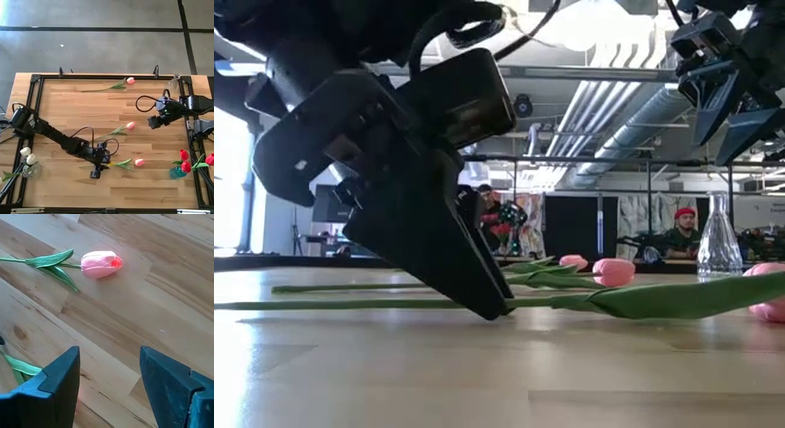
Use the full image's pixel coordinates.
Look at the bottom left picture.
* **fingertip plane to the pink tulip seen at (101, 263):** 13.4 cm.
